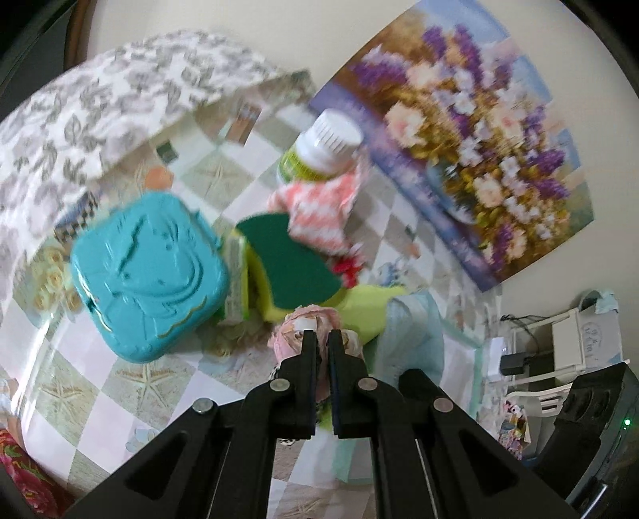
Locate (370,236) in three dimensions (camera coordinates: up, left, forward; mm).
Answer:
(54, -74, 337)

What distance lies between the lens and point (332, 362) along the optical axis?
0.101 meters

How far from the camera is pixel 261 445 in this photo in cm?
5.3

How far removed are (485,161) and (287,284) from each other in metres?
0.416

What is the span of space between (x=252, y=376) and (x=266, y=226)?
0.436 ft

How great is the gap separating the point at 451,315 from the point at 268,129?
433 mm

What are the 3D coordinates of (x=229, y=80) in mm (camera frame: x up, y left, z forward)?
(316, 145, 286)

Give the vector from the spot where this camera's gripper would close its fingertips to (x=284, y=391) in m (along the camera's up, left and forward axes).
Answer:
(-0.005, 0.011, -0.054)

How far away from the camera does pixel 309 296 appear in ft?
0.710

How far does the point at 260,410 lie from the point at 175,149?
0.258 meters

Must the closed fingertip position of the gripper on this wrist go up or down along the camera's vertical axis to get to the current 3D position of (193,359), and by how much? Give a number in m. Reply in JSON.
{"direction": "down", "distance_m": 0.035}

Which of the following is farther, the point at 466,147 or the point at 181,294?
the point at 466,147

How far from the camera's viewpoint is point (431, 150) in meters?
0.361

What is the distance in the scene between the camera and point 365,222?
1.110ft

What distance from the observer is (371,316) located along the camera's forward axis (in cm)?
24.9

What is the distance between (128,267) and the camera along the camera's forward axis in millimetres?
94

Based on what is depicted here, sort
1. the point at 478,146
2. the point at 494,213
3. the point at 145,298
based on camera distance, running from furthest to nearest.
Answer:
1. the point at 494,213
2. the point at 478,146
3. the point at 145,298

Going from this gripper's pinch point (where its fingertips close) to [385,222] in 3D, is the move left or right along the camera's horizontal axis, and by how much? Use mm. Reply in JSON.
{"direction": "right", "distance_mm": 106}

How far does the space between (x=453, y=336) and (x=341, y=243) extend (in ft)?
0.954

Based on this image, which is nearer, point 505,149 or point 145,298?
point 145,298

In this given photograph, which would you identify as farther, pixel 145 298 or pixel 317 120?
pixel 317 120

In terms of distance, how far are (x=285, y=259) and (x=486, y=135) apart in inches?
16.10

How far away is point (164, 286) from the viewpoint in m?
0.102

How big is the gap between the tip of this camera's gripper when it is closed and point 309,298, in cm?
8.7

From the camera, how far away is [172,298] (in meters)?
0.104

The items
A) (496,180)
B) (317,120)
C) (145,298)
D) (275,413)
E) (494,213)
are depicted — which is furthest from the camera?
(494,213)

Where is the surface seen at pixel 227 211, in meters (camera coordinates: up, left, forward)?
(0.063, 0.092, 0.229)
